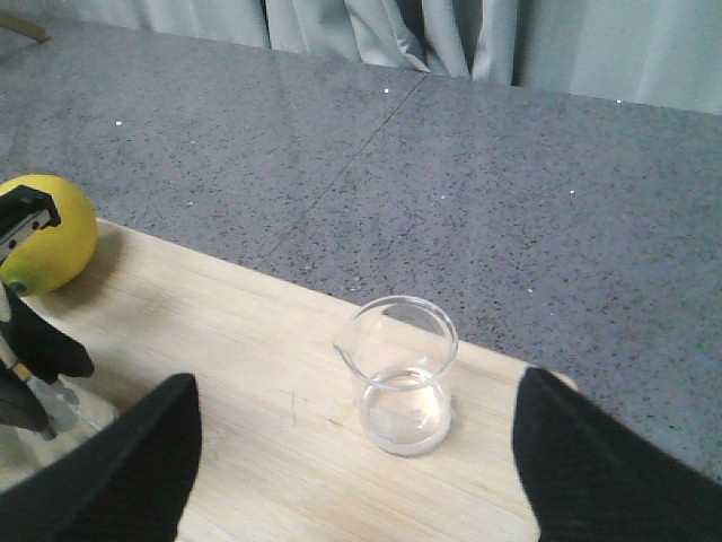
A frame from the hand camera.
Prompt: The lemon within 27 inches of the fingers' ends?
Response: Yes.

